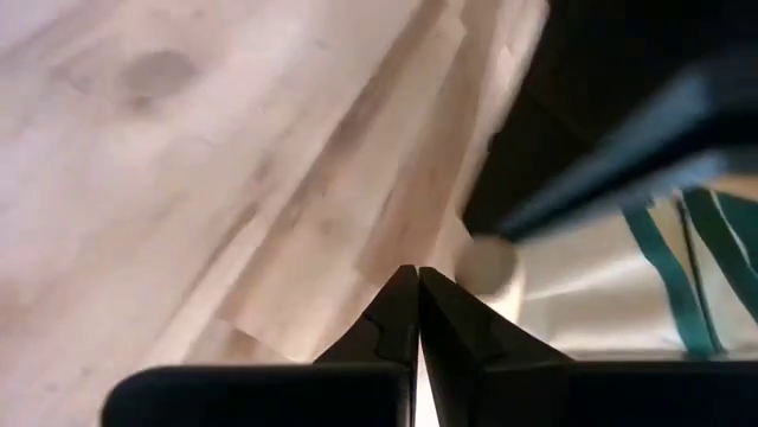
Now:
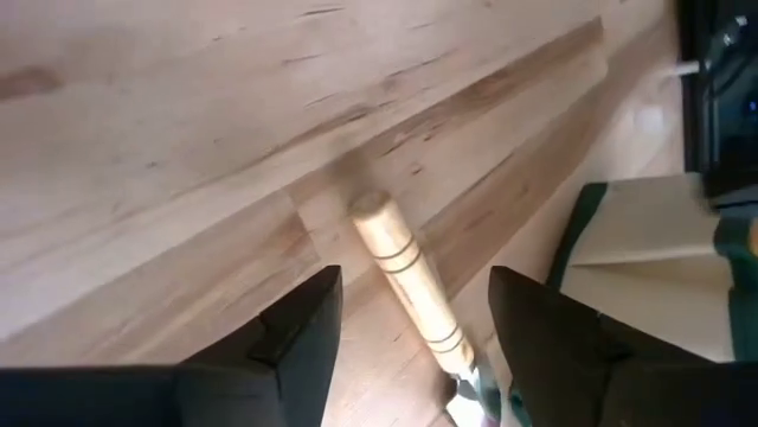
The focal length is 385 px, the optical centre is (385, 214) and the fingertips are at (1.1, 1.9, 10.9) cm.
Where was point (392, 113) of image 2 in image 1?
[278, 195]
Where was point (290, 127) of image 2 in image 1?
[192, 264]
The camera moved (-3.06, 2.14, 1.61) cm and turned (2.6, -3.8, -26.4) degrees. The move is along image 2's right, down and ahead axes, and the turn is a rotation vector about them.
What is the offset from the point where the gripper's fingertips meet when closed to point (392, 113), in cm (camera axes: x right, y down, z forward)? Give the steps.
In image 1: (278, 195)
Lens distortion: small
Without the rotation = (278, 195) rotated by (-2.6, 3.8, 26.4) degrees = (320, 173)
Shift in x = 320 - 392 = -72 px
Pixels from centre = 320 - 385 = -65 px
Depth = (focal length * move right - pixels from centre * move ahead) / shift = (385 * (-3.06) - (-65) * 1.61) / (-72) = (-1178.1 - (-104.65)) / (-72) = -1073.45 / (-72) = 14.9 cm
Right of the camera = (x - centre x) * depth / focal length = (392 - 385) * 14.9 / 385 = 0.3 cm
Down from the camera = (y - centre y) * depth / focal length = (113 - 214) * 14.9 / 385 = -3.9 cm
Offset = (right, down, depth) - fingertips = (0.3, -3.9, 14.9) - (1.1, 1.9, 10.9) = (-0.8, -5.8, 4.0) cm
If I closed now, would that point be between the fingertips? no
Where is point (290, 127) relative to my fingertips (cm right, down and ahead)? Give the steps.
In image 1: (192, 264)
Lens distortion: small
Without the rotation = (192, 264) rotated by (-2.6, 3.8, 26.4) degrees = (216, 196)
Shift in x = 216 - 290 = -74 px
Pixels from centre = 216 - 385 = -169 px
Depth = (focal length * move right - pixels from centre * move ahead) / shift = (385 * (-3.06) - (-169) * 1.61) / (-74) = (-1178.1 - (-272.09)) / (-74) = -906.01 / (-74) = 12.2 cm
Right of the camera = (x - centre x) * depth / focal length = (290 - 385) * 12.2 / 385 = -3.0 cm
Down from the camera = (y - centre y) * depth / focal length = (127 - 214) * 12.2 / 385 = -2.8 cm
Offset = (right, down, depth) - fingertips = (-3.0, -2.8, 12.2) - (1.1, 1.9, 10.9) = (-4.1, -4.7, 1.3) cm
If I closed now, would that point be between the fingertips? no
